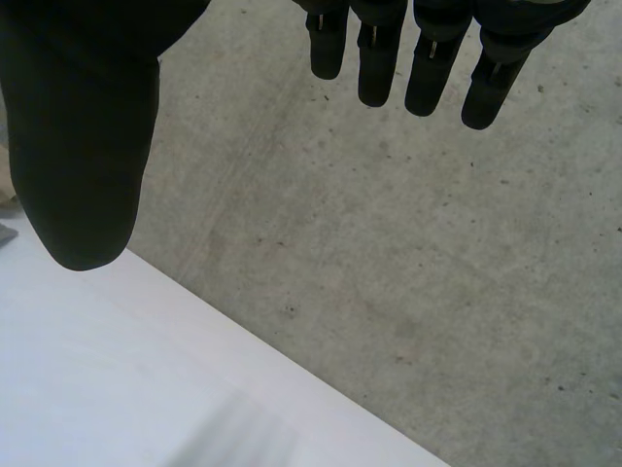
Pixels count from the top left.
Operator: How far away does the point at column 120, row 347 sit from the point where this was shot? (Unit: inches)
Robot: 18.0 in
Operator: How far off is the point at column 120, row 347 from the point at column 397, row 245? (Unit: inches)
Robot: 17.1 in
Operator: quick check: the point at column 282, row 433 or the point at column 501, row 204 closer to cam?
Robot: the point at column 282, row 433
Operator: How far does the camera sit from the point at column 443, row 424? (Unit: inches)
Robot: 25.1 in
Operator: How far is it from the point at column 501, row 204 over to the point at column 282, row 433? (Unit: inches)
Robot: 18.5 in
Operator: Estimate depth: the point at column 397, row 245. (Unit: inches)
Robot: 25.3 in
